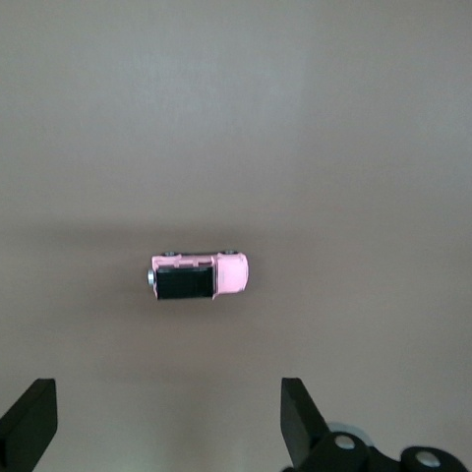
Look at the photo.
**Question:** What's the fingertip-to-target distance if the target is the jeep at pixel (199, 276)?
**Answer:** 12.2 inches

